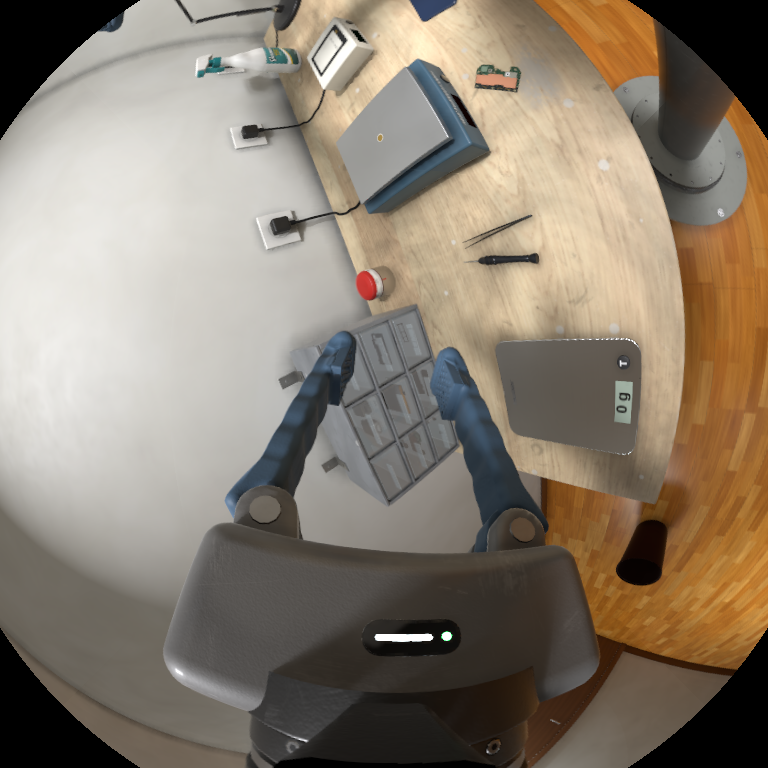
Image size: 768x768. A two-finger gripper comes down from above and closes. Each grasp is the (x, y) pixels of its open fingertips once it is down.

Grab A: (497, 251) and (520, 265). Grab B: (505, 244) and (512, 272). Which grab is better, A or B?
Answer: B

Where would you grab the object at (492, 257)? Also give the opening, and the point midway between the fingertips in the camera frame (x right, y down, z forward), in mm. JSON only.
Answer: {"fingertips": [[505, 246], [509, 270]], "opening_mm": 34, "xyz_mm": [167, -169, 317]}

